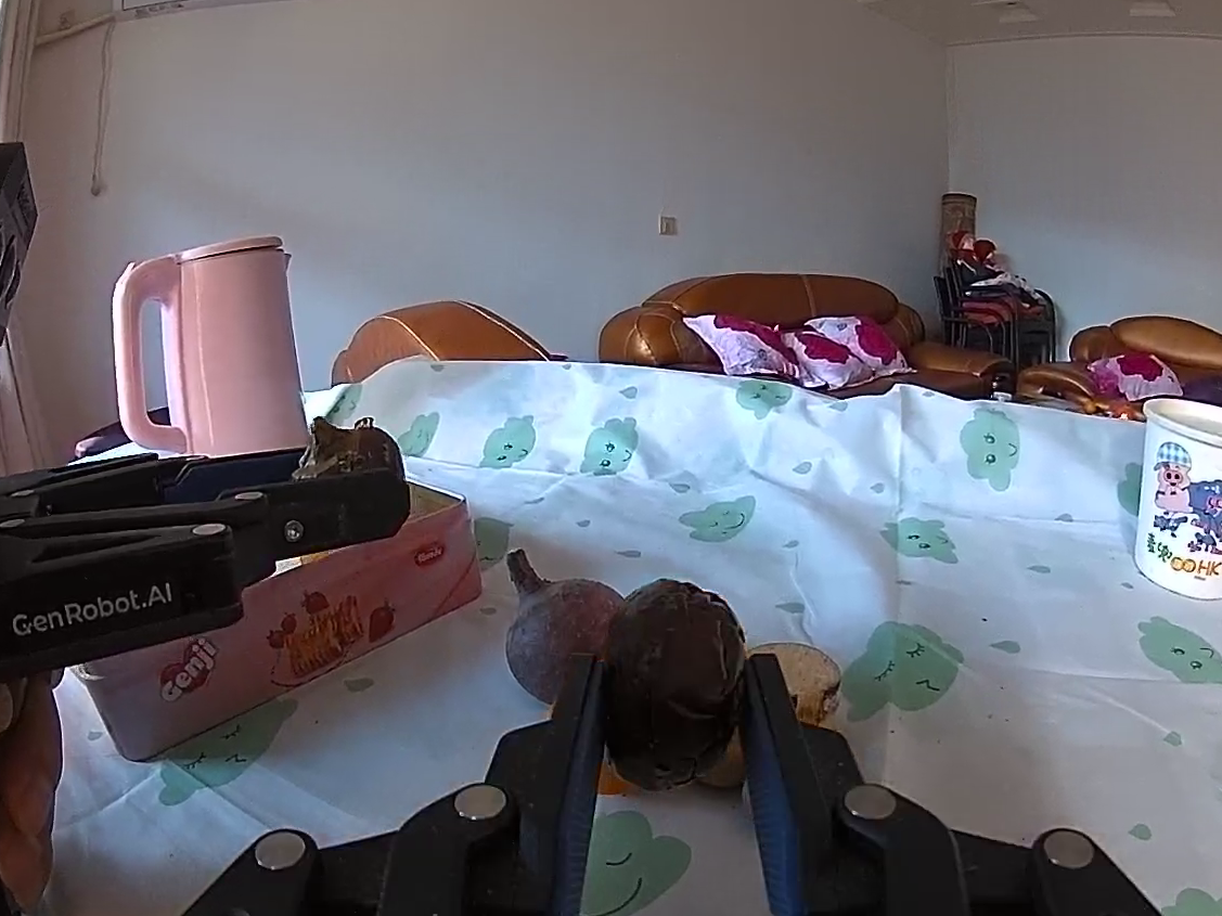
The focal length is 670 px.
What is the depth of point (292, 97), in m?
1.864
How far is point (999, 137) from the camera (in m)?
3.722
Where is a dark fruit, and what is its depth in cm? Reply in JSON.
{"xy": [672, 654], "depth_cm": 11.2}
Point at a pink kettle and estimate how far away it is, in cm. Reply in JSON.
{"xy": [233, 385], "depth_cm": 47.6}
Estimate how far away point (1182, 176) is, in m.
2.765
